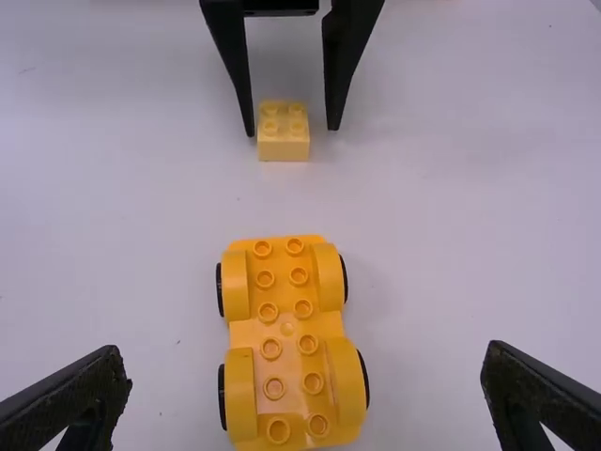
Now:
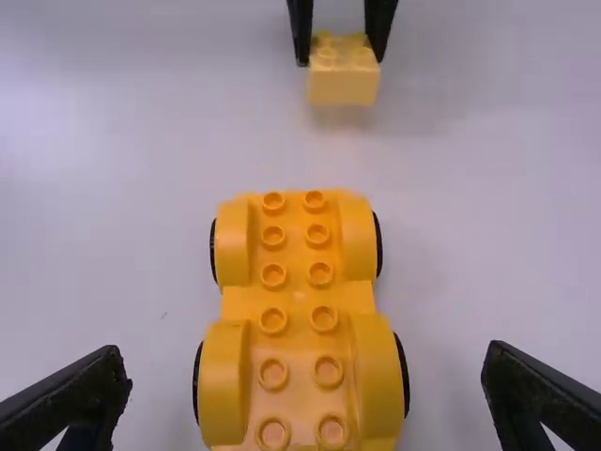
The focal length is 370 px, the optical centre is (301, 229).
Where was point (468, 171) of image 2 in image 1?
[410, 209]
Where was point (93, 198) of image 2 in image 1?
[99, 240]
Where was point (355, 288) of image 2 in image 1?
[329, 318]
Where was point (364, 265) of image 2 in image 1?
[335, 300]
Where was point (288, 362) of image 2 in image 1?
[285, 378]
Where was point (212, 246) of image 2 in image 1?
[220, 289]
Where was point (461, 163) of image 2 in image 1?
[406, 203]
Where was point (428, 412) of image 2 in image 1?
[382, 403]
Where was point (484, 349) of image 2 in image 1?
[420, 355]
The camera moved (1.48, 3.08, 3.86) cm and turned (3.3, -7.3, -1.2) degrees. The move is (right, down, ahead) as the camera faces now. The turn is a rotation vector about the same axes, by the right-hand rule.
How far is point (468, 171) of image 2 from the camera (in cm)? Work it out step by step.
Match in image 1: (410, 209)
Lens distortion: small
Without the rotation = (410, 209) rotated by (-3.3, 7.3, 1.2) degrees = (464, 233)
Disparity in y = 233 − 171 = 62 px
Pixels from centre = 233 − 229 = 4 px
Depth = (focal length × move down − pixels from centre × move ahead) ÷ disparity = (370 × 3.08 − 4 × 3.86) ÷ 62 = (1139.6 − 15.44) ÷ 62 = 1124.16 ÷ 62 = 18.1 cm
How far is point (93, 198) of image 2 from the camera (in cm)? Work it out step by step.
Match in image 1: (99, 240)
Lens distortion: small
Without the rotation = (99, 240) rotated by (-3.3, 7.3, 1.2) degrees = (156, 257)
Disparity in x = 156 − 93 = 63 px
Pixels from centre = 156 − 301 = -145 px
Depth = (focal length × move right − pixels from centre × move ahead) ÷ disparity = (370 × 1.48 − (-145) × 3.86) ÷ 63 = (547.6 − (-559.7)) ÷ 63 = 1107.3 ÷ 63 = 17.6 cm
